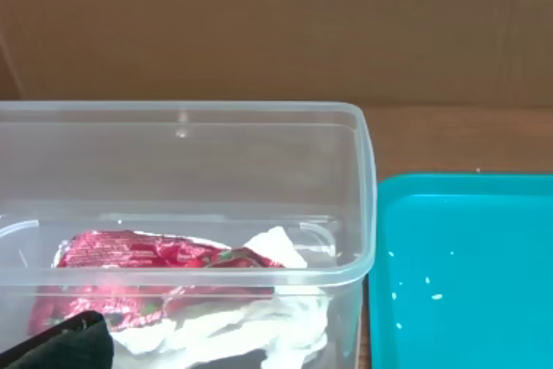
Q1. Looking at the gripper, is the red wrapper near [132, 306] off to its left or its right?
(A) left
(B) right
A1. (A)

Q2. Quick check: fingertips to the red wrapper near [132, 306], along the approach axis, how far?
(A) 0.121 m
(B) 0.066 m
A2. (A)

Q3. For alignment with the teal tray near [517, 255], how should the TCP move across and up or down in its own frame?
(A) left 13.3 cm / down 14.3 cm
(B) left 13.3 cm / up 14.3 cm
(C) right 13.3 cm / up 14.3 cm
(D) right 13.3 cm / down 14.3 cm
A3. (D)

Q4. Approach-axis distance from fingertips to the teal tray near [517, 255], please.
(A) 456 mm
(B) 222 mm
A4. (B)

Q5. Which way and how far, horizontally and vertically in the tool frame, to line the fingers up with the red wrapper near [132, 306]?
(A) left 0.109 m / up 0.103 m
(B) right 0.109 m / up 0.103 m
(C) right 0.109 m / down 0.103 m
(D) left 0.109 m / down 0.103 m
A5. (D)

